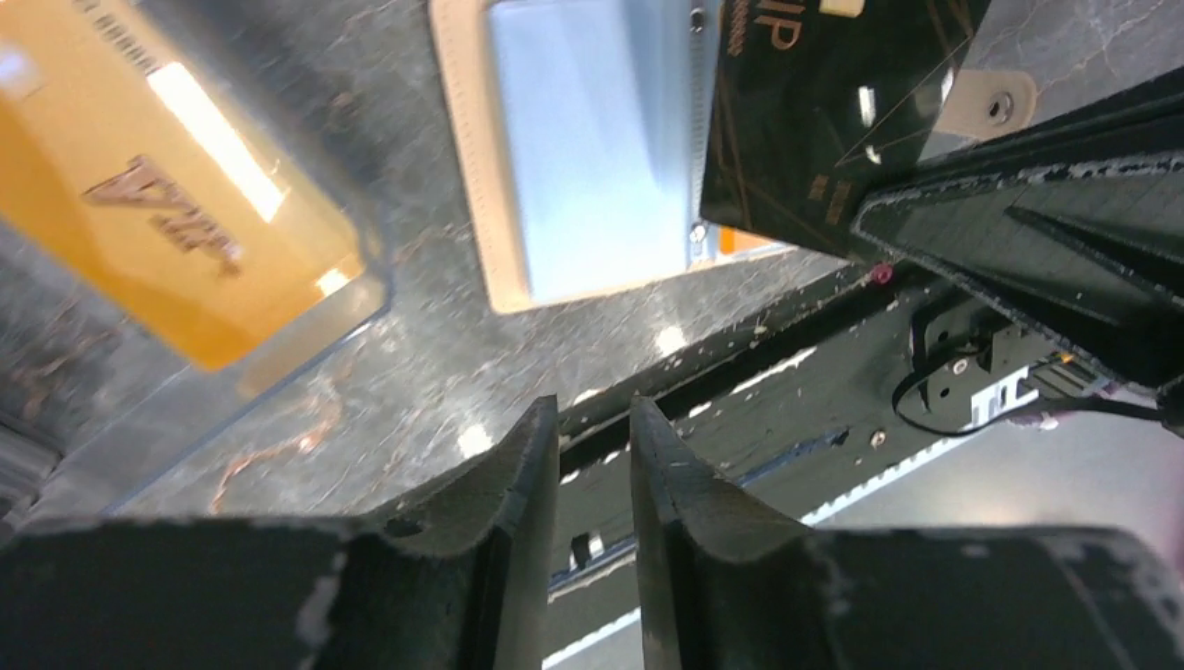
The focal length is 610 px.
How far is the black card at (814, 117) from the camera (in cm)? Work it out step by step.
Physical span ≈ 5.3 cm
Opposite edges: (713, 105), (932, 131)
Span in pixels = √((932 - 713)² + (131 - 105)²) = 221 px
Distance = focal length · physical span / span in pixels = 610 · 5.3 / 221 = 14.6 cm
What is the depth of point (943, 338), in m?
0.299
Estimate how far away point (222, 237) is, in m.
0.148
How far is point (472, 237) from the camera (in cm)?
20.6
